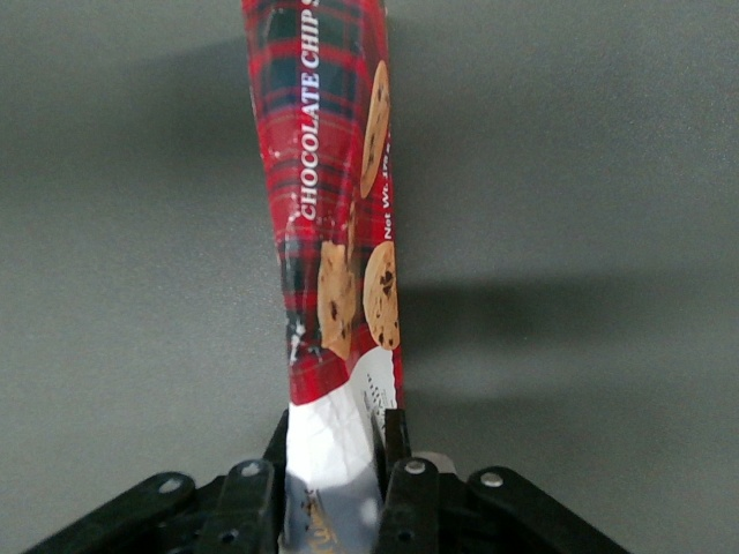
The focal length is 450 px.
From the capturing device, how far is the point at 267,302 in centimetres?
20.6

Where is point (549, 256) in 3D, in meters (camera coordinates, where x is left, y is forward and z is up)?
(-0.077, 0.196, 0.012)

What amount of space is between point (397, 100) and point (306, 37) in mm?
98

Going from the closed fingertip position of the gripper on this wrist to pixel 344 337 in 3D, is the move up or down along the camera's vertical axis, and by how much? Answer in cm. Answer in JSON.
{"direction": "up", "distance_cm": 3.8}

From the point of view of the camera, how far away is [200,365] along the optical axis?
208 mm

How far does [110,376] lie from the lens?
21.1 cm

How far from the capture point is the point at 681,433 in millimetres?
196

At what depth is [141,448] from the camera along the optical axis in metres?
0.211

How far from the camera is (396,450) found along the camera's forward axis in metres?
0.128

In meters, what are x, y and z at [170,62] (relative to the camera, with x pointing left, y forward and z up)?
(0.093, 0.203, 0.101)

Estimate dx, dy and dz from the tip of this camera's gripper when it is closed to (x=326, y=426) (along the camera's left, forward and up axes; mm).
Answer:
(0, -51, 16)

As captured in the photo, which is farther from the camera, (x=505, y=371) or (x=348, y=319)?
(x=505, y=371)

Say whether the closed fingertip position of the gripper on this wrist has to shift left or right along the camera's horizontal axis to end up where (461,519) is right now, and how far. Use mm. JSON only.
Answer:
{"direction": "right", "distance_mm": 33}

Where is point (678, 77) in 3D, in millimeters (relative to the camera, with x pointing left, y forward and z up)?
(-130, 189, 87)

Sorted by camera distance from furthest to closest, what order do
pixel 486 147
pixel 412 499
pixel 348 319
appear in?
1. pixel 486 147
2. pixel 348 319
3. pixel 412 499

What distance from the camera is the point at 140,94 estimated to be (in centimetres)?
20.5

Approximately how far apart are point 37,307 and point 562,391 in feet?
0.810

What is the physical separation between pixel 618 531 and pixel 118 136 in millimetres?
290

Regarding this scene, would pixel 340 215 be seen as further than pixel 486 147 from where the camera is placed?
No

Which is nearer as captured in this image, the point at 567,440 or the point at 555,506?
the point at 555,506

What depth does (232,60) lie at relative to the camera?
7.93 inches

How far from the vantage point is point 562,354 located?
0.648 feet

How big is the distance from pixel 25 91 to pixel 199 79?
0.083 meters

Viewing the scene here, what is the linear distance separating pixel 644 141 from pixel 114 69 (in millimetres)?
239

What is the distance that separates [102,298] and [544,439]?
0.214 metres

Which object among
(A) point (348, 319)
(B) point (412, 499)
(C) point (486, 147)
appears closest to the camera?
(B) point (412, 499)

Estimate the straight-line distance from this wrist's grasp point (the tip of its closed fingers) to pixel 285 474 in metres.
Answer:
0.042
